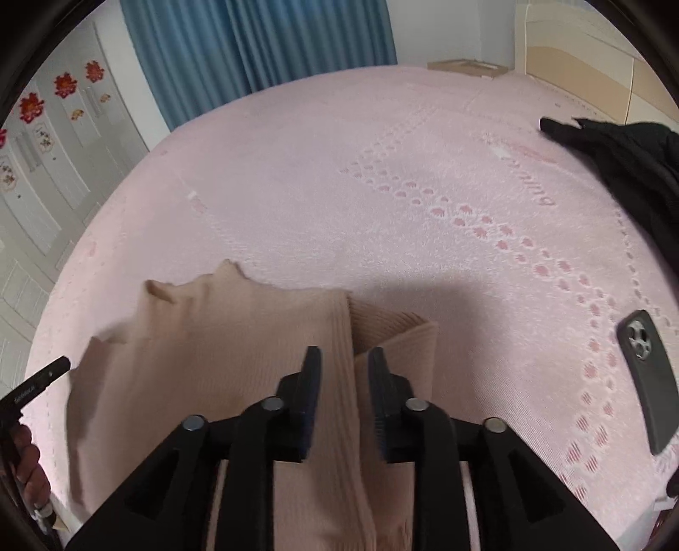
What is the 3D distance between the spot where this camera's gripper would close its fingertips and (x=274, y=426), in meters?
0.061

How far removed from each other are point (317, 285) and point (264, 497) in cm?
19.8

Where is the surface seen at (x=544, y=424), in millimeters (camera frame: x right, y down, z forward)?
(143, 97, 126)

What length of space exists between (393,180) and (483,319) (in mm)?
212

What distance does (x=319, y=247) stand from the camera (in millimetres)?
263

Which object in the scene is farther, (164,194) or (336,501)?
(164,194)

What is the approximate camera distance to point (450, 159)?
0.326 metres

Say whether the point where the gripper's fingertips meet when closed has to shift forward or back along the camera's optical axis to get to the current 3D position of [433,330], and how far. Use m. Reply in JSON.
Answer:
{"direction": "forward", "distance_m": 0.052}

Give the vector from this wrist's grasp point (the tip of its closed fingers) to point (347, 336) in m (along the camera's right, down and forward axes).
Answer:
(0.001, -0.002, 0.057)

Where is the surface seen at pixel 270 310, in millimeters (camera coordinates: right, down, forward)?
(-64, 20, 221)

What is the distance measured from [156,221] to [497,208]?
557 mm

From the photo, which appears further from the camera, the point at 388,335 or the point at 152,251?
the point at 152,251

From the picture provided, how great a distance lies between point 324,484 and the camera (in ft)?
0.418

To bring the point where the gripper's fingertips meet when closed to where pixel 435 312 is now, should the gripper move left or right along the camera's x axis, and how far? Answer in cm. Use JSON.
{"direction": "right", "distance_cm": 7.1}

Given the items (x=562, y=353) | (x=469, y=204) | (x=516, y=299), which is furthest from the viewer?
(x=469, y=204)

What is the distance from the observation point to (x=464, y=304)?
196mm

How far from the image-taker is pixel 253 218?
1.041 feet

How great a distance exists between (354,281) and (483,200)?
0.187 meters

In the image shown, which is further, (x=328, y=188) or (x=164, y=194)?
(x=164, y=194)

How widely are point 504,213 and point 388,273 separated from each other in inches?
6.32

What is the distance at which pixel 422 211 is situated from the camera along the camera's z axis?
26.9 centimetres

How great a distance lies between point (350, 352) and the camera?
17.8cm

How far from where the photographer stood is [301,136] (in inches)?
18.06

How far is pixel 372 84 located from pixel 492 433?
0.966 metres

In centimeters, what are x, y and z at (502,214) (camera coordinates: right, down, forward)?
(17.8, -8.3, 24.8)

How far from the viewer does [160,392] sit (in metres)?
0.180

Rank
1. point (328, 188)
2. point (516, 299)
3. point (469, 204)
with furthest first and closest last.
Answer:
point (328, 188) > point (469, 204) > point (516, 299)
